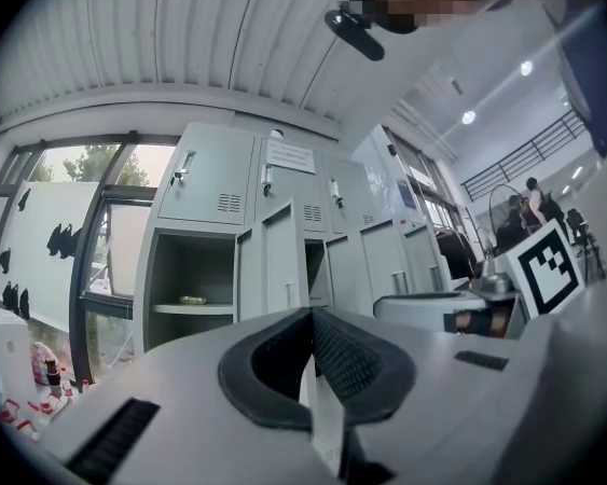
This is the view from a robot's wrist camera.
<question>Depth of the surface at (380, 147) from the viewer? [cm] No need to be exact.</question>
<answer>203 cm.</answer>
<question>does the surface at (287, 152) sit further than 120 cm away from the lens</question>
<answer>no</answer>
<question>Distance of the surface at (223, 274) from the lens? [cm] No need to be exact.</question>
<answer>The camera is 70 cm from the surface at (223, 274).</answer>
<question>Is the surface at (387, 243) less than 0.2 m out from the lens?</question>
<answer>no</answer>
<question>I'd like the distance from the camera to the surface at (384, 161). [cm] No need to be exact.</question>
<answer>Roughly 191 cm.</answer>
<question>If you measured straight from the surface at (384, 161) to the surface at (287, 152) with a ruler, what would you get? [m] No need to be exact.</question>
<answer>About 1.87 m apart.</answer>
